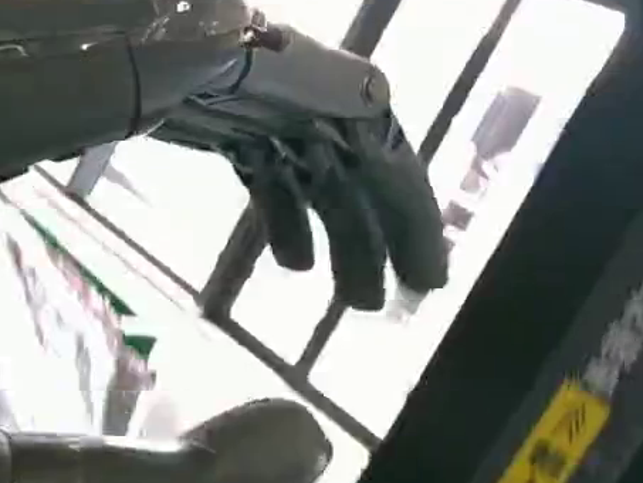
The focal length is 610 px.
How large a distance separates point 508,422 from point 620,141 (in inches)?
5.51

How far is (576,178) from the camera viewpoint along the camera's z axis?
0.287 metres

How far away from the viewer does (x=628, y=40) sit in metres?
0.289

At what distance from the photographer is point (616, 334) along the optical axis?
26.0 centimetres

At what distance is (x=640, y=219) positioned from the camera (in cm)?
26.6

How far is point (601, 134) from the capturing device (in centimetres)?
28.5

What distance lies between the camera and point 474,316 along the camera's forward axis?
300mm

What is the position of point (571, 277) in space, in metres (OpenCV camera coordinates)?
(0.115, 0.017, 0.277)

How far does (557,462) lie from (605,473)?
2.0 cm

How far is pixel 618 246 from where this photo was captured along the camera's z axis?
0.883ft

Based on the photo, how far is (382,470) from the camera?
0.307 m

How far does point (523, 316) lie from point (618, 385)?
5.1cm

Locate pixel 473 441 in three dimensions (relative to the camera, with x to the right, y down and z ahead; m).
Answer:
(0.072, 0.095, 0.286)

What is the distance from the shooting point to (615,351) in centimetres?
25.9

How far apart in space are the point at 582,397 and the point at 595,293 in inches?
1.82

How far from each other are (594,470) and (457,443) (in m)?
0.062

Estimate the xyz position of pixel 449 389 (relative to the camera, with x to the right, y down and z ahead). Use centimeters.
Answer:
(6.3, 7.4, 29.8)
